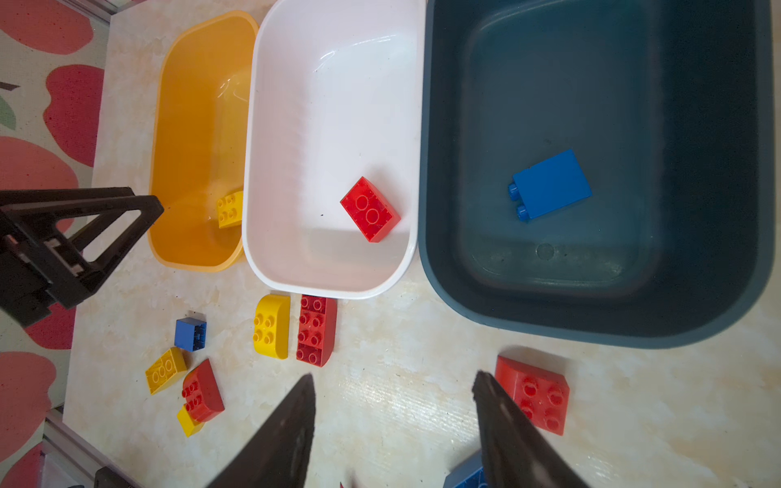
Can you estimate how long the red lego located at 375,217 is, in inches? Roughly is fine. 2 inches
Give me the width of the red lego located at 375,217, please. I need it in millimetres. 35 millimetres
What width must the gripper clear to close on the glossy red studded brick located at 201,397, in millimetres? 42 millimetres
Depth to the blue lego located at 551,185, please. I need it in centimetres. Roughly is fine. 18 centimetres
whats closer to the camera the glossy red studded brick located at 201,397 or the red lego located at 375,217 the red lego
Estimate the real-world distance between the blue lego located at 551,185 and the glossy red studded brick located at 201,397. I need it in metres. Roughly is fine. 0.42 metres
